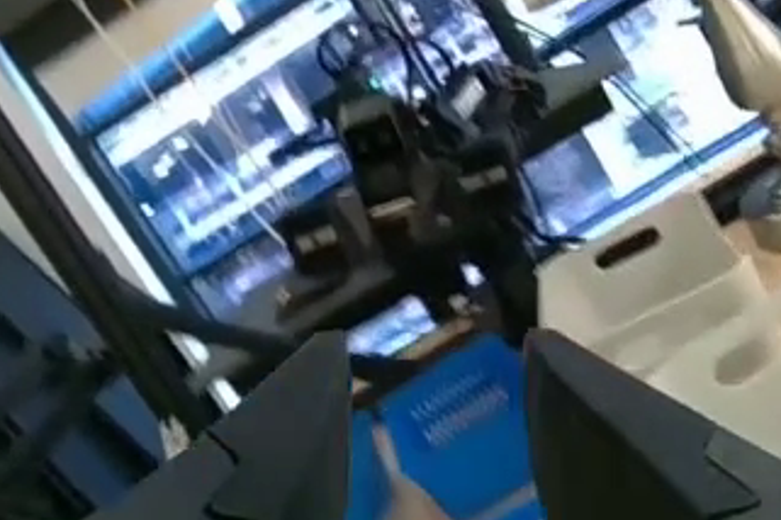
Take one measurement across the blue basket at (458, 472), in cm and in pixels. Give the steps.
Physical span ≈ 10.8 cm
Edge pixels: (433, 366), (510, 493)
Span in the image = sqrt((510 - 433)^2 + (493 - 366)^2) = 149 px
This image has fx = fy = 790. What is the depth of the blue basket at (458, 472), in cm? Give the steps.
Distance from the camera = focal length * physical span / span in the image = 790 * 10.8 / 149 = 57.3 cm
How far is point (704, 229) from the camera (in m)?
0.67
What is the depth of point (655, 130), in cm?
327.0
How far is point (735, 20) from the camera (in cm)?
60.9
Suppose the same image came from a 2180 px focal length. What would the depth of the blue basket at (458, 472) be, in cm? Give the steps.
Distance from the camera = focal length * physical span / span in the image = 2180 * 10.8 / 149 = 158.0 cm
